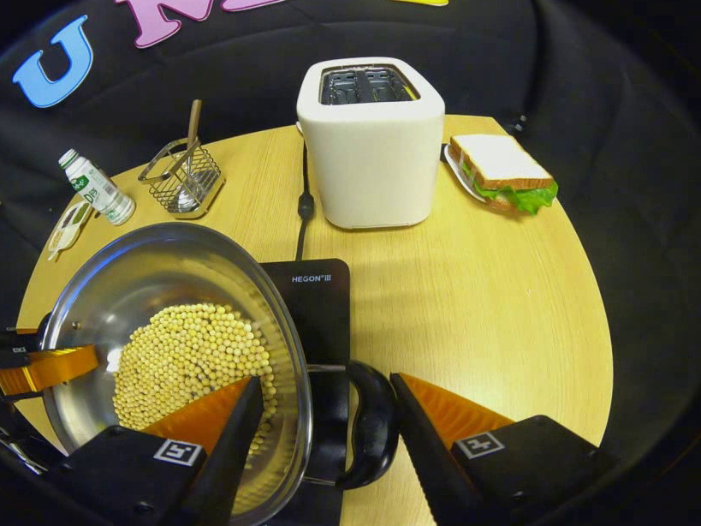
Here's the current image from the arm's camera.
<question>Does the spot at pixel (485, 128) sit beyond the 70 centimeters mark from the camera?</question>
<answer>no</answer>
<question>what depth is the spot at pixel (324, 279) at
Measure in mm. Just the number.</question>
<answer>233</answer>
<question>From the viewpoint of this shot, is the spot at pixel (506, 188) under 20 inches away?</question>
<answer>yes</answer>
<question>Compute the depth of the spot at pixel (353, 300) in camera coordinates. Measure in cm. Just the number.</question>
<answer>27.2</answer>
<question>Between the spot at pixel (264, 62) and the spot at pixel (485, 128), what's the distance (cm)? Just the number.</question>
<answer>47.8</answer>
